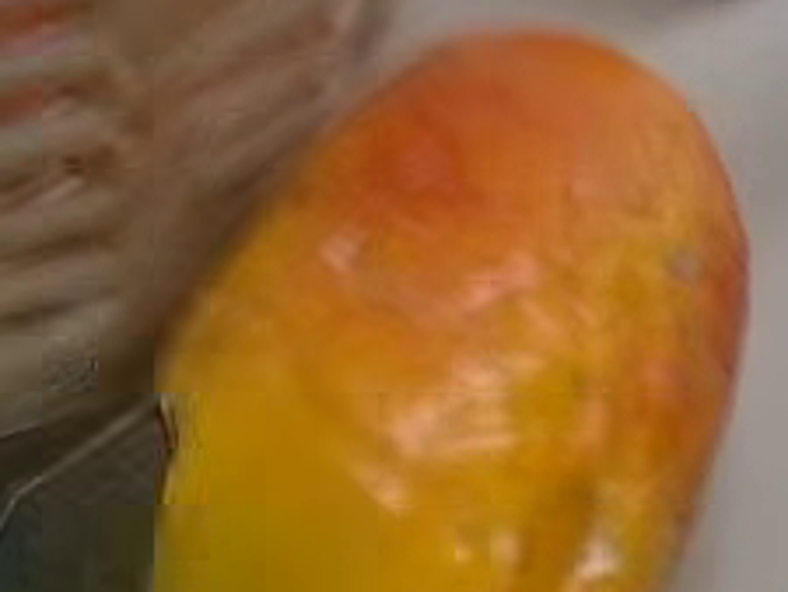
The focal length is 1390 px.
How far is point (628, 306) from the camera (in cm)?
13.6
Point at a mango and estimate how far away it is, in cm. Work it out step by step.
Location: (446, 387)
Endpoints: (163, 385), (668, 572)
Apparent span = √((668 - 163)² + (572 - 385)²) = 539 px
True span ≈ 5.2 cm
Depth = focal length × true span / apparent span = 1390 × 5.2 / 539 = 13.4 cm
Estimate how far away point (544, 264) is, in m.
0.136
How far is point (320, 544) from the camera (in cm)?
11.5
